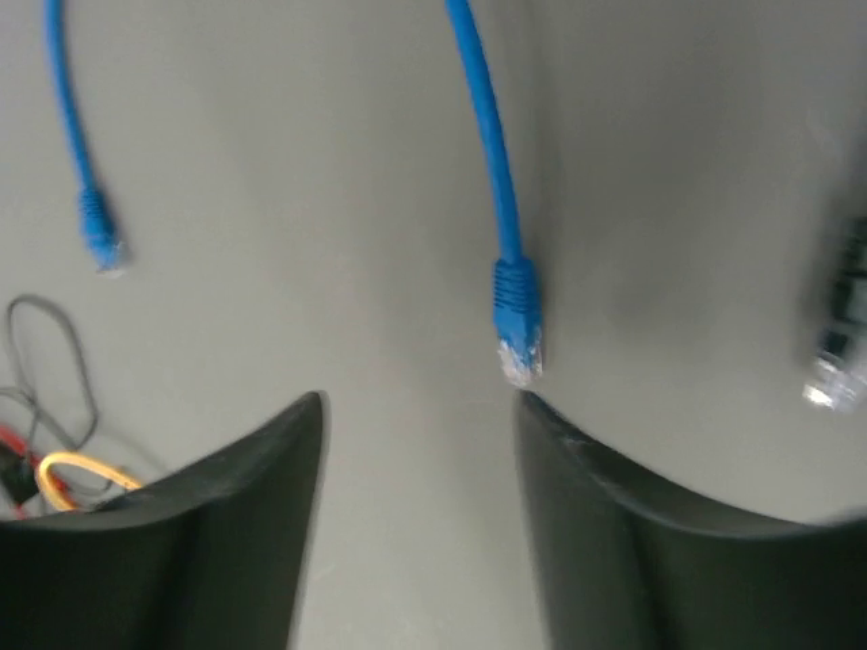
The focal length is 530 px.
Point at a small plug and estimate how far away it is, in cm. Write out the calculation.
Pixel: (516, 291)
Opposite edges: (495, 323), (541, 321)
Size in the image = sqrt((541 - 495)**2 + (323 - 321)**2) = 46 px
Real size ~ 1.5 cm
Depth = focal length * real size / size in the image = 530 * 1.5 / 46 = 17.3 cm
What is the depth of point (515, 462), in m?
0.202
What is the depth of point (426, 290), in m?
0.192
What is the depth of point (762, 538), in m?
0.042
